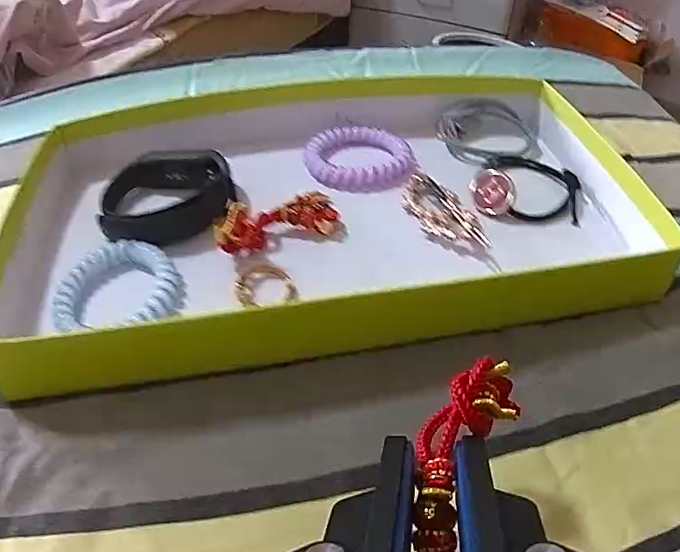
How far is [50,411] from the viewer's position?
17.1 cm

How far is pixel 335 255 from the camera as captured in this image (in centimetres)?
22.3

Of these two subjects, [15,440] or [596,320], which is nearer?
[15,440]

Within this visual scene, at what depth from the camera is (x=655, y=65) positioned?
1.306 meters

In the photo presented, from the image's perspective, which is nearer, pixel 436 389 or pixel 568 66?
pixel 436 389

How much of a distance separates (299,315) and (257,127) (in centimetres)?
15.0

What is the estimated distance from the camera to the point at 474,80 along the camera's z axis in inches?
11.22

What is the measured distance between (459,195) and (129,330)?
0.165m

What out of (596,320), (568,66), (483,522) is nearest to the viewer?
(483,522)

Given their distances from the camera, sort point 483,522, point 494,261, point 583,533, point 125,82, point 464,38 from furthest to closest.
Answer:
point 464,38, point 125,82, point 494,261, point 583,533, point 483,522

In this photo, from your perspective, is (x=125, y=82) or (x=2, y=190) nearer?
(x=2, y=190)

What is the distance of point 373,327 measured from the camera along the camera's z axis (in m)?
0.180

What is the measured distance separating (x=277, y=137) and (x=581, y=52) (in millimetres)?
1239

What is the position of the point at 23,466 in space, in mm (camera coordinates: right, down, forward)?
(-113, 62, 155)

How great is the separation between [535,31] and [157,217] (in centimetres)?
127.2

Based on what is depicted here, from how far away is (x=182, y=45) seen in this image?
83.2cm

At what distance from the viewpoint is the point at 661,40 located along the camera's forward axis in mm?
1222

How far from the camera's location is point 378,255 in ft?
0.733

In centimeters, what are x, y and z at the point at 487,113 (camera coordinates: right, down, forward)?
(8.2, -9.6, 29.4)

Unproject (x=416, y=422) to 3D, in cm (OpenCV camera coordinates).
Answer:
(2.4, 4.8, 17.0)

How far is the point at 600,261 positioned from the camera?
0.579ft

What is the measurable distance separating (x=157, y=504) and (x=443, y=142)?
0.229 meters

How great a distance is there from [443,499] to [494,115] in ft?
0.804
